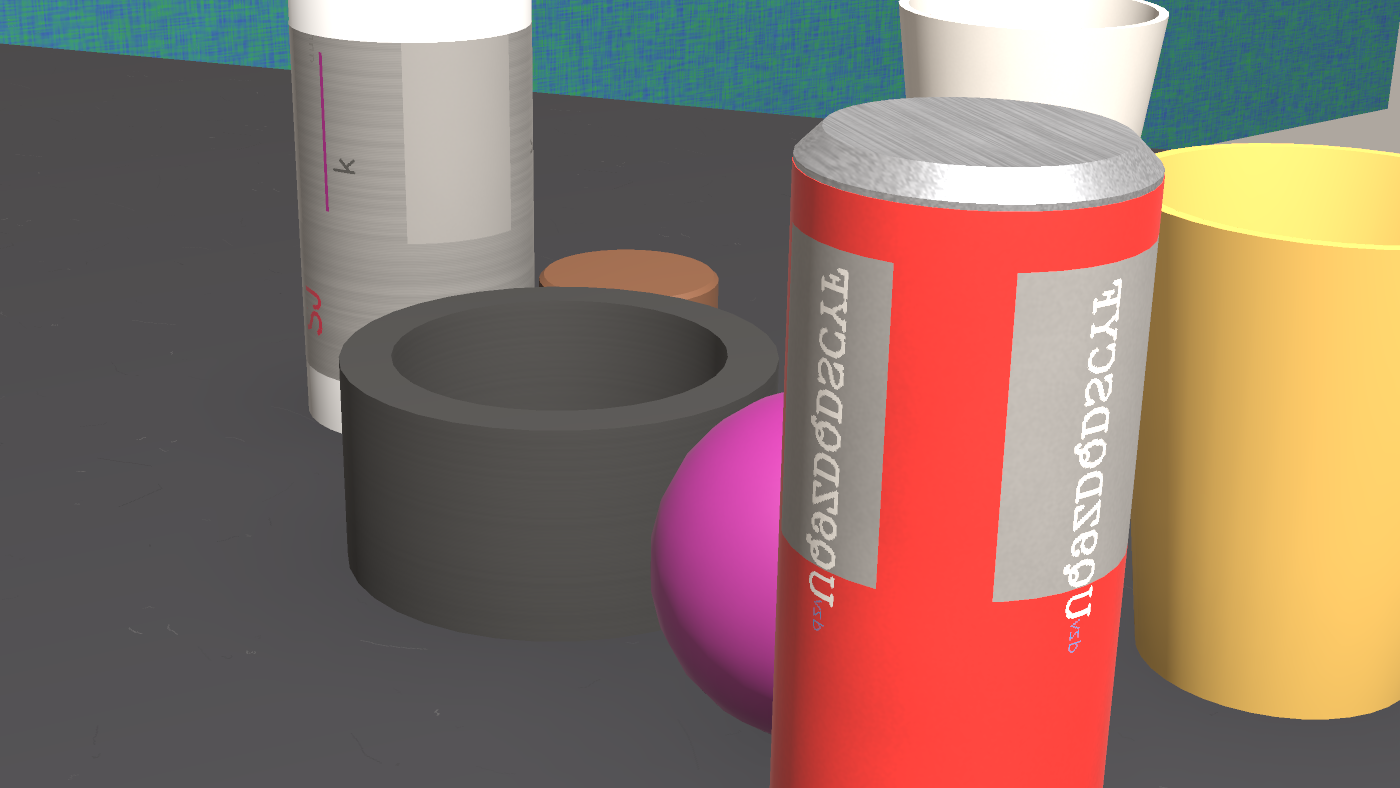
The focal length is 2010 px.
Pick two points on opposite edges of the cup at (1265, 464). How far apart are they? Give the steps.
Physical size ≈ 12.1 cm
Edge pixels: (1265, 143), (1265, 714)
Size in the image = 714 − 143 = 571 px
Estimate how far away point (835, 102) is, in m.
4.231
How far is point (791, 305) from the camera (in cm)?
29.3
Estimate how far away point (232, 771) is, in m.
0.375
